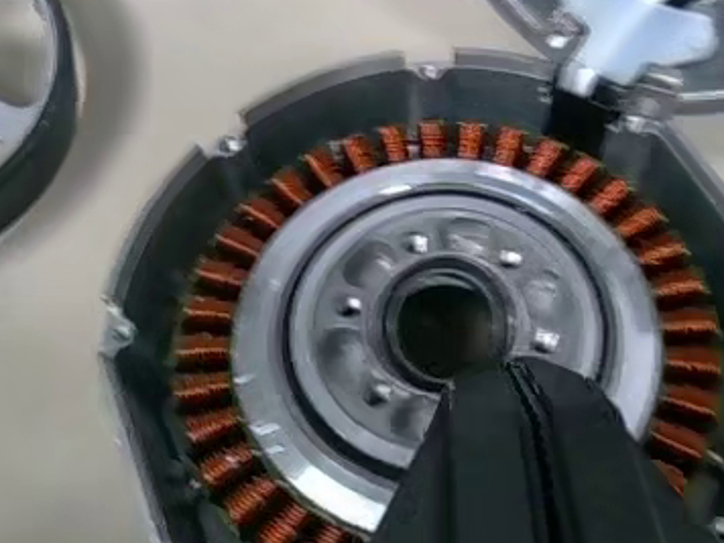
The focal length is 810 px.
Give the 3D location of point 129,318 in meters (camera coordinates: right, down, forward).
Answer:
(-0.032, 0.006, 0.111)

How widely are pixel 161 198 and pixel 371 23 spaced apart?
0.241 ft

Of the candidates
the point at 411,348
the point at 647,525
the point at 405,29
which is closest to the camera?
the point at 647,525

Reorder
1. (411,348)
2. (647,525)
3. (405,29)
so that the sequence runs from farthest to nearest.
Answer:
(405,29)
(411,348)
(647,525)

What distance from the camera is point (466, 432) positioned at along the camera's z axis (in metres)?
0.08

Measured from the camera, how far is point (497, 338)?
0.11m

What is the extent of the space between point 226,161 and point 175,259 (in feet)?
0.06

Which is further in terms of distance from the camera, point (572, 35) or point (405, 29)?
point (405, 29)

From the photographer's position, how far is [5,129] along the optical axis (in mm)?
146

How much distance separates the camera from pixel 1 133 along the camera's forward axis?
0.14 meters

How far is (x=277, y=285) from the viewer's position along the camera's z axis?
0.12m

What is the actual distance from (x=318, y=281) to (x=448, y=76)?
4.1cm

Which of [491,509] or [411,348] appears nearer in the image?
[491,509]

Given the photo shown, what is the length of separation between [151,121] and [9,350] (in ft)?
0.17

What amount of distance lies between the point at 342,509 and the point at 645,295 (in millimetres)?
51

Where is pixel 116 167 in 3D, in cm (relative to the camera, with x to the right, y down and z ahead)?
(-4.7, -2.0, 15.7)

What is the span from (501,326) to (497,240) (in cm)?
1.3

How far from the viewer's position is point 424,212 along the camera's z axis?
0.12 meters

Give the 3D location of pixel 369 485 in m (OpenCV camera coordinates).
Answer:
(0.001, 0.027, 0.101)

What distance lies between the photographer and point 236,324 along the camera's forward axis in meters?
0.11

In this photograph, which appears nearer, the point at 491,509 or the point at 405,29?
the point at 491,509

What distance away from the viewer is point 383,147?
0.429 ft

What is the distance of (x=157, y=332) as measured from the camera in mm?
114
